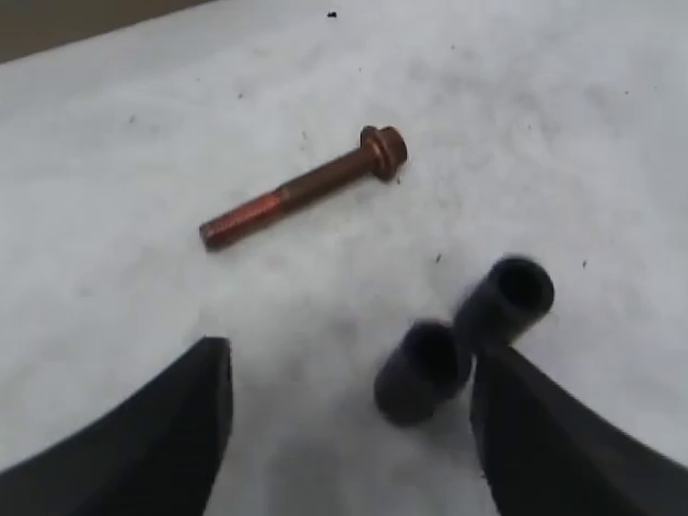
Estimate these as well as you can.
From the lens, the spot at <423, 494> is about 0.147 m away.
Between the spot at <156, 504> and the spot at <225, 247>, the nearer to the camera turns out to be the spot at <156, 504>.
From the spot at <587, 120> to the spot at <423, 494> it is 0.158 m.
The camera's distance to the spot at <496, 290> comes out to 0.145 m.
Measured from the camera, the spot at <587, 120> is 0.217 m away.
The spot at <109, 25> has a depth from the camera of 0.202 m.
